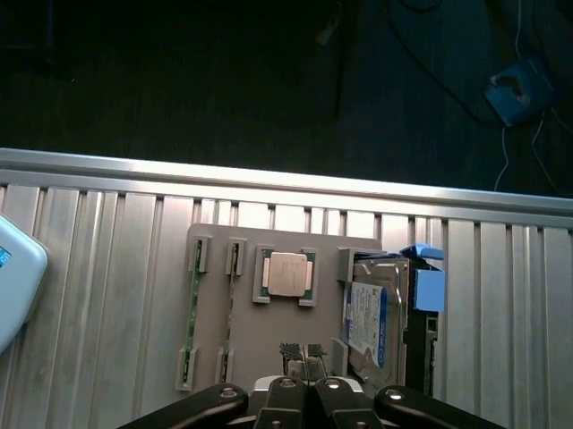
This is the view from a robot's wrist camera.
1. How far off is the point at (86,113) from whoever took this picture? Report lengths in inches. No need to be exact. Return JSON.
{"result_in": 48}
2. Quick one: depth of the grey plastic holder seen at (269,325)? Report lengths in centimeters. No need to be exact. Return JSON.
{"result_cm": 36}
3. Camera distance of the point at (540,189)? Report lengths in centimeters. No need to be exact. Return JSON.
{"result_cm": 137}
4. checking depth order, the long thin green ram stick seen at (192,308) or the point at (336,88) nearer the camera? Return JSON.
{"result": "long thin green ram stick seen at (192,308)"}
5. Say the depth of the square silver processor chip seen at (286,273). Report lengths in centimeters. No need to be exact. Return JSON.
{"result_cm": 36}
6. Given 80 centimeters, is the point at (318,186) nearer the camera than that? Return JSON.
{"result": true}
